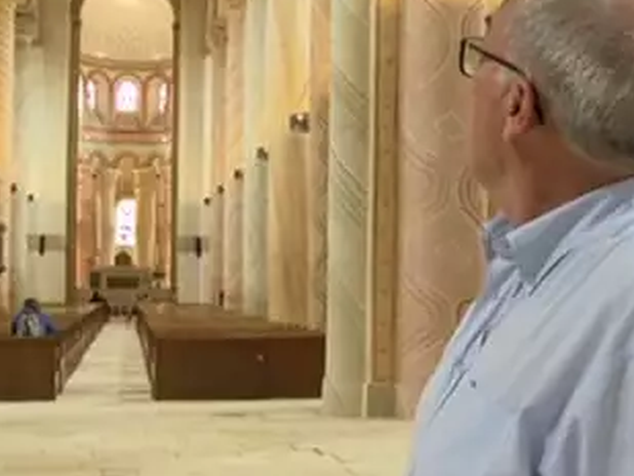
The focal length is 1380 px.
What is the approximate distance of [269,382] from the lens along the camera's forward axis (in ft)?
42.0

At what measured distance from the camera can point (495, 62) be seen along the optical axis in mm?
1593

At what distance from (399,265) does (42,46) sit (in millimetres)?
25659

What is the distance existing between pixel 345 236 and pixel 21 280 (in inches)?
816

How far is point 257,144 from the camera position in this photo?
21.4m

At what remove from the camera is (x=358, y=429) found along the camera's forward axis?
1001 cm

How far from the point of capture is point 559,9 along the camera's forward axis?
1.54m

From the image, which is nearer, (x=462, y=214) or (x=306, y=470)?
(x=306, y=470)

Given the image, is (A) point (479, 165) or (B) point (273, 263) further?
(B) point (273, 263)

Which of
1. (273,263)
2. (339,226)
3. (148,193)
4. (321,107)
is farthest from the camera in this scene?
(148,193)

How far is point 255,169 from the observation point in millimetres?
20883

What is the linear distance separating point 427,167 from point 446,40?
3.28ft

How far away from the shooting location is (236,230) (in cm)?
2476

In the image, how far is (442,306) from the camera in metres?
10.5

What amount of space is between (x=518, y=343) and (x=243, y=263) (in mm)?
22063

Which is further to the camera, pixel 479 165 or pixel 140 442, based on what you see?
pixel 140 442

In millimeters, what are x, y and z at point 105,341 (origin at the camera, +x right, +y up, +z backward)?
(-3649, -1790, -23812)

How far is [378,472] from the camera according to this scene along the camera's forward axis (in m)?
7.75

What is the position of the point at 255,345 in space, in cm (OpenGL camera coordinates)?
(-56, -99, -1261)

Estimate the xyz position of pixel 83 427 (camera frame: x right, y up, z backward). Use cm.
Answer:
(-173, -141, -1023)

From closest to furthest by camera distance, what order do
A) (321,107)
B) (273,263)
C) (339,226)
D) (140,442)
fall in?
(140,442), (339,226), (321,107), (273,263)

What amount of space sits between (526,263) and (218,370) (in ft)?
36.9

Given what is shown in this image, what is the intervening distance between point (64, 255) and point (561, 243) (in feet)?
110
